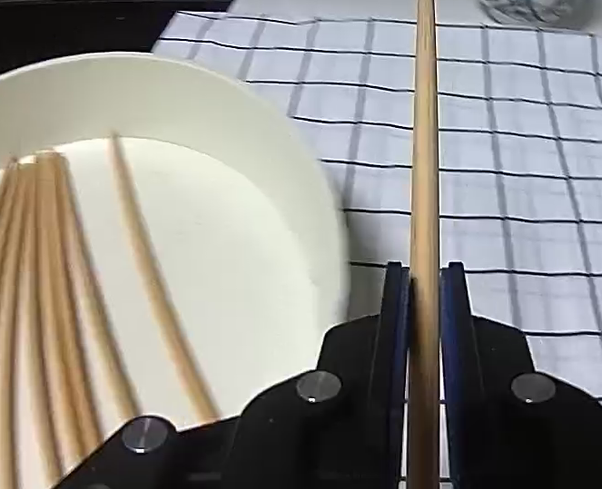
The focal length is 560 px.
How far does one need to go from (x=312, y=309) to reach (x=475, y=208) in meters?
0.126

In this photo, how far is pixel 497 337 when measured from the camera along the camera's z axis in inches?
3.70

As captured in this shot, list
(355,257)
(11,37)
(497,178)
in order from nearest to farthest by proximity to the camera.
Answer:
1. (355,257)
2. (497,178)
3. (11,37)

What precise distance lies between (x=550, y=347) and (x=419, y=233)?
0.550ft

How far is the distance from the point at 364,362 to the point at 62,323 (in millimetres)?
211

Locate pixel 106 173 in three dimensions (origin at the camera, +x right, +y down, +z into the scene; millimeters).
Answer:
(-118, -38, 321)

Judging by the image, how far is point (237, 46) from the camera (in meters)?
0.429

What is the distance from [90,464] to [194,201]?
240mm

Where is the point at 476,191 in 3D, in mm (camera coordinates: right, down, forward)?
(107, -31, 328)

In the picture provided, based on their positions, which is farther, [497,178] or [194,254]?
[497,178]

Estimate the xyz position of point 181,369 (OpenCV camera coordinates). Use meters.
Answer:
(-0.054, 0.056, 0.240)

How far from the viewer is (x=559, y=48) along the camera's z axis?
1.286 feet

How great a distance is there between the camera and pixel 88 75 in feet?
1.020

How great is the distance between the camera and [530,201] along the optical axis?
1.045 feet

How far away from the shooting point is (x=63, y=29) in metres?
0.495

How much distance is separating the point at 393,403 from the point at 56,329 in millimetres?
219

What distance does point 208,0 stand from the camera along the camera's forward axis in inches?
20.01

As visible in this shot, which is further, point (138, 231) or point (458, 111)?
point (458, 111)

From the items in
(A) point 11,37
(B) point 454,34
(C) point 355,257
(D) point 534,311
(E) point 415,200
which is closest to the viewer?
(E) point 415,200

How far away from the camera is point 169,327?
253 mm

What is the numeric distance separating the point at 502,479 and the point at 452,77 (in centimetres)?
37.0

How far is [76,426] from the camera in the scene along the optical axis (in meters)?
0.224
